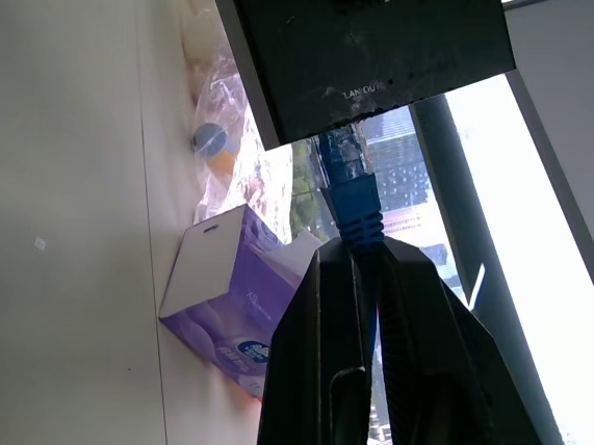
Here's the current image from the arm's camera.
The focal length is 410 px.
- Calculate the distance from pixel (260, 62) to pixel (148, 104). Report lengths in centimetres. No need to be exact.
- approximately 28 centimetres
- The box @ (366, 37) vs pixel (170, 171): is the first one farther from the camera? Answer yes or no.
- no
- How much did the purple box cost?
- Can't tell from the photo.
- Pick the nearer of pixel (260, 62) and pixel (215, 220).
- pixel (260, 62)
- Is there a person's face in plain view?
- No, no person's face is in plain view.
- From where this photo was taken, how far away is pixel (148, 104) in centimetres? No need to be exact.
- approximately 31 centimetres
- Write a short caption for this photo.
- A black gripper holds a blue cable connector at a dark device, with a purple box and clear plastic packaging nearby.
